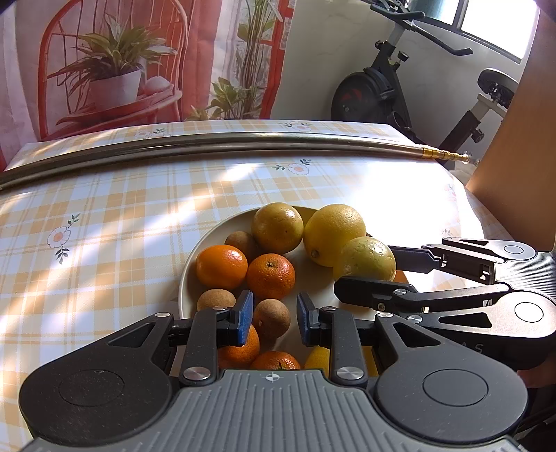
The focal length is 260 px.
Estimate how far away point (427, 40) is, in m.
0.892
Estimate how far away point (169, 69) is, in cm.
56.0
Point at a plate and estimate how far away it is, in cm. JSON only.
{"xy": [315, 280], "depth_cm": 22.5}
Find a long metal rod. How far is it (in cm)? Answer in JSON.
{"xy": [209, 145], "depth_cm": 33.6}
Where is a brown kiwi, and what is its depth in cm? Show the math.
Position in the image: (271, 314)
Edge pixels: (271, 298), (271, 339)
Size in pixels = 339 - 298 = 41 px
True size ≈ 2.7 cm
Distance = focal length · true size / size in pixels = 260 · 2.7 / 41 = 17.1 cm
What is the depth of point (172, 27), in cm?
46.7
